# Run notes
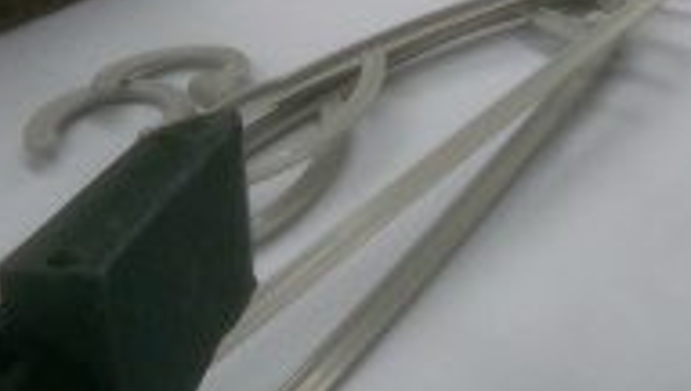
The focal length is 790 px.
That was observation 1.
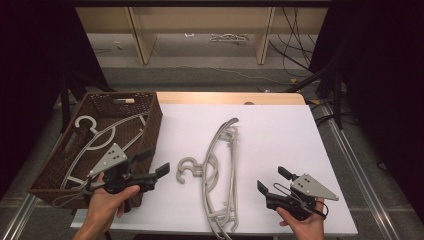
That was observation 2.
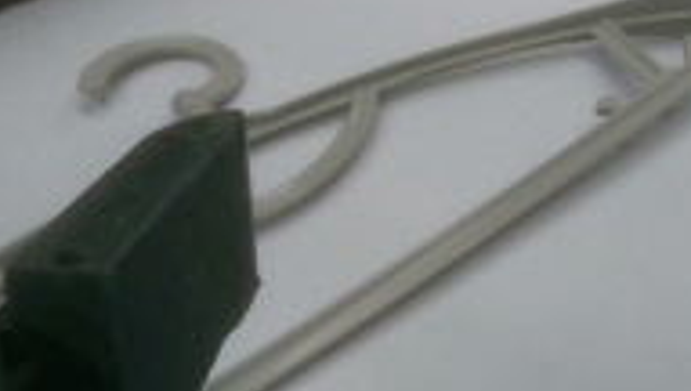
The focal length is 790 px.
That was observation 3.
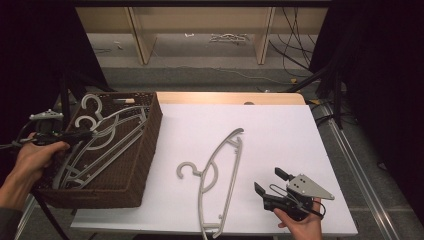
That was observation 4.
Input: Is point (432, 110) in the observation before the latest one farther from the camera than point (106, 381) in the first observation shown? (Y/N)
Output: Y
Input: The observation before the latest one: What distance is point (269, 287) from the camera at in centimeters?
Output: 25.0
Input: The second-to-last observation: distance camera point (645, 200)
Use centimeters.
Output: 25.2
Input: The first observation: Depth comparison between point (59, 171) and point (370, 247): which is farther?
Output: point (59, 171)
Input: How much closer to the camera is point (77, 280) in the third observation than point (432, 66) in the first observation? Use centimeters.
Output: 27.5
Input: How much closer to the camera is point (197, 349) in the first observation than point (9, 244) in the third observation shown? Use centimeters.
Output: 18.8
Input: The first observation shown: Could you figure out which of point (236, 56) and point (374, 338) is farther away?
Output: point (236, 56)
